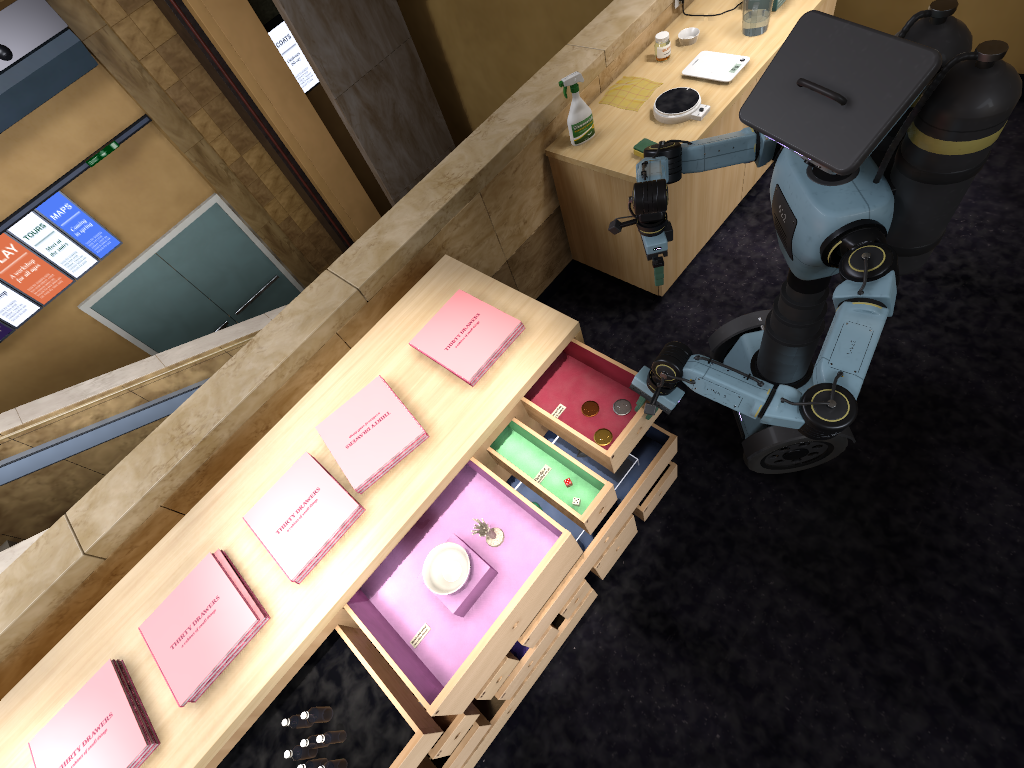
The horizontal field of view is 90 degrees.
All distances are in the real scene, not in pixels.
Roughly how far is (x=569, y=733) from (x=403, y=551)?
0.92 metres

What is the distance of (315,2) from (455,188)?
3.36 meters

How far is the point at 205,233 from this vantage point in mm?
5499

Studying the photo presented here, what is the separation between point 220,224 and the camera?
556.6 centimetres

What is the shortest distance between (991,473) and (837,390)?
4.528 feet

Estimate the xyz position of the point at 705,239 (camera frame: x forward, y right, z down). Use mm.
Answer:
(2485, 934, -697)

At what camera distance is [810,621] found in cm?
172.1

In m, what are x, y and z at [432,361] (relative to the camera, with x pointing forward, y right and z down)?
(1.486, -0.229, -0.065)

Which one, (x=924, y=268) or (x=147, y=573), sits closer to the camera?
(x=147, y=573)

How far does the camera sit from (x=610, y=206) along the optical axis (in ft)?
7.11

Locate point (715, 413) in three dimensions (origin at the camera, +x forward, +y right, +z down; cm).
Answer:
(217.4, 85.9, 12.5)

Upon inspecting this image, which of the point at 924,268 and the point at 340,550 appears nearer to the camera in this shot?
the point at 340,550

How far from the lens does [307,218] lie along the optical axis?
5977 mm

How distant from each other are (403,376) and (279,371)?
1.717ft

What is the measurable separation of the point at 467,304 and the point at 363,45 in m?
4.16

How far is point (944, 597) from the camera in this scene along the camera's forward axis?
1659mm

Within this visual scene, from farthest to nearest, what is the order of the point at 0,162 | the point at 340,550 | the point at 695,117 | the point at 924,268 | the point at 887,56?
the point at 0,162, the point at 924,268, the point at 695,117, the point at 340,550, the point at 887,56

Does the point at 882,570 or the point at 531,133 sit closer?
the point at 882,570

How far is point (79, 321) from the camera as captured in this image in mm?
5076

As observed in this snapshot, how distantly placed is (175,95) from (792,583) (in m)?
5.82

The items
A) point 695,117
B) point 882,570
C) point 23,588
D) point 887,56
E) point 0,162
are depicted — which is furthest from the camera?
point 0,162

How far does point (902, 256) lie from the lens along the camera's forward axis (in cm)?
116.7

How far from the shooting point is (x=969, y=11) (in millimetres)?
2456
